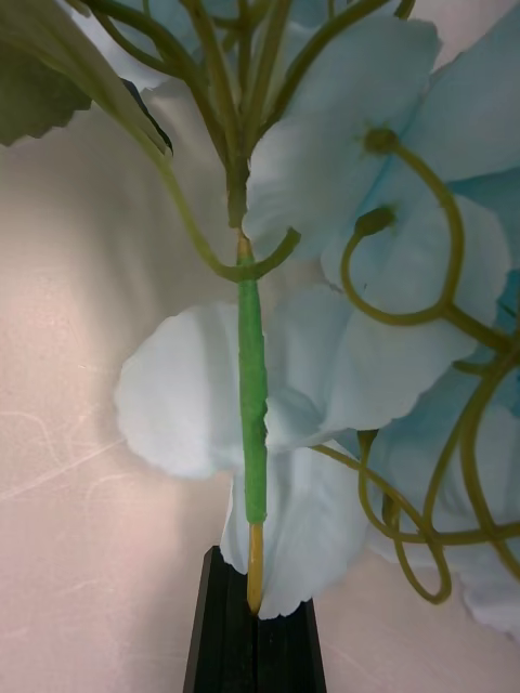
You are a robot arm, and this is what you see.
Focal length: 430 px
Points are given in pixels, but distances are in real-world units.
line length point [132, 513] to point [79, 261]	2.4 inches
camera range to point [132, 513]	3.7 inches
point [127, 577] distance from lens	3.6 inches
